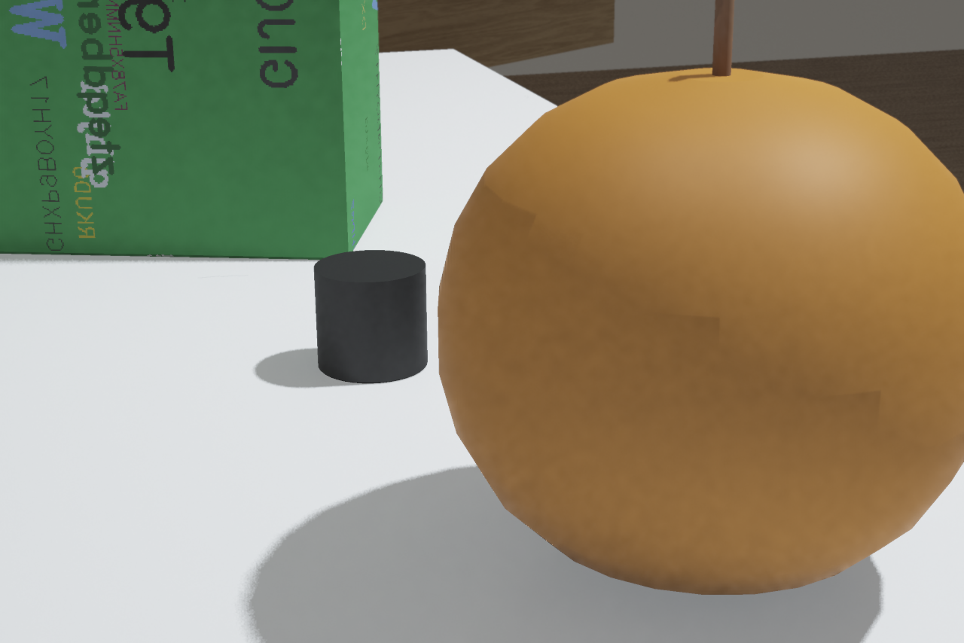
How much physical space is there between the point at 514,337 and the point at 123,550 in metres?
0.078

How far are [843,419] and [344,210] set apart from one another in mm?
205

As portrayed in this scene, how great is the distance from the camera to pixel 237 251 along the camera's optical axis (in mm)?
370

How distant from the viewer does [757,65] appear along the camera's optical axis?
5188 millimetres

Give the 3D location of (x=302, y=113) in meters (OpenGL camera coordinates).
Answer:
(-0.043, 0.050, -0.357)

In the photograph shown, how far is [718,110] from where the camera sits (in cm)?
18.7

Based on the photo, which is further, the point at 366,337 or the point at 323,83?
the point at 323,83

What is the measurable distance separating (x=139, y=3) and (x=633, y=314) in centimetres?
21.4

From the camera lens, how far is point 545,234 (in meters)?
0.185

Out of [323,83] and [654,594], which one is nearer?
[654,594]

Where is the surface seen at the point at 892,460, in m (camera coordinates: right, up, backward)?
(0.050, -0.017, -0.182)

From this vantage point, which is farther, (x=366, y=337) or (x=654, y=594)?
(x=366, y=337)

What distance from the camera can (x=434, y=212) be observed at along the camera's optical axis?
0.411 meters

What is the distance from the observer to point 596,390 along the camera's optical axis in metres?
0.179

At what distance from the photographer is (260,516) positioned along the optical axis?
9.31 inches

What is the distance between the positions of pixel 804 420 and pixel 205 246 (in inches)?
8.80

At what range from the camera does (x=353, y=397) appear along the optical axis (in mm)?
283

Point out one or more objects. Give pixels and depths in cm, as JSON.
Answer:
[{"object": "cap", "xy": [371, 315], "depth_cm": 28.5}]
